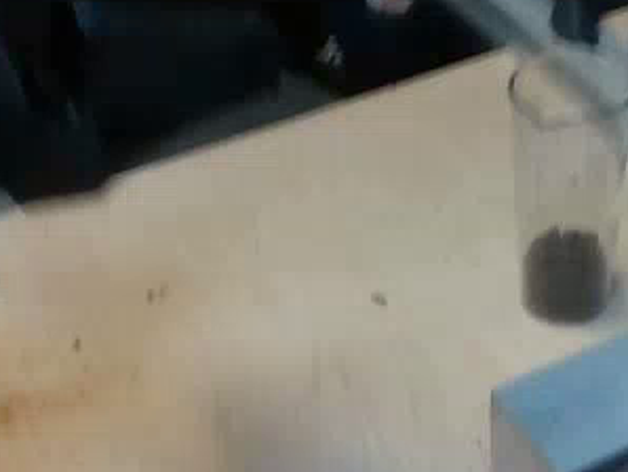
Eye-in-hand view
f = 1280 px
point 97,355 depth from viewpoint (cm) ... 59.4
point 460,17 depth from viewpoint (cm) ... 81.7
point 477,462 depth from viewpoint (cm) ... 51.5
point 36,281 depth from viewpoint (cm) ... 64.1
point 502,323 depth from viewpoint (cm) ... 57.9
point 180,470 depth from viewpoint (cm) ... 53.1
